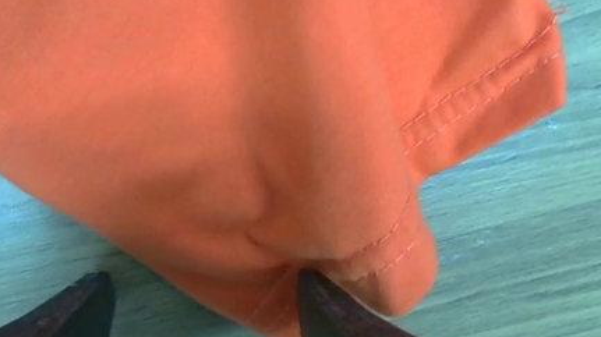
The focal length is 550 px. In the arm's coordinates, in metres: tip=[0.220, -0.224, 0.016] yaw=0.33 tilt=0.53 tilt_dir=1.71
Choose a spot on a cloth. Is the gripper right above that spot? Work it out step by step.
Cloth: pixel (229, 71)
Spot straight below the gripper: (204, 281)
Error right in the picture ≈ 0.006 m
Error up in the picture ≈ 0.056 m
Picture right, in the arm's axes = (cos(yaw), sin(yaw)) = (cos(0.33), sin(0.33)) = (0.946, 0.324)
Picture up, in the arm's axes = (-sin(yaw), cos(yaw)) = (-0.324, 0.946)
Move = error right · picture right + error up · picture up = 0.006 · (0.946, 0.324) + 0.056 · (-0.324, 0.946) = (-0.012, 0.055) m
Goal = tip + move = (0.220, -0.224) + (-0.012, 0.055) = (0.208, -0.169) m
Length of the move = √((-0.012)² + 0.055²) = 0.056 m
Lined up (within 0.02 m)? 0.056 ≥ 0.02, so no
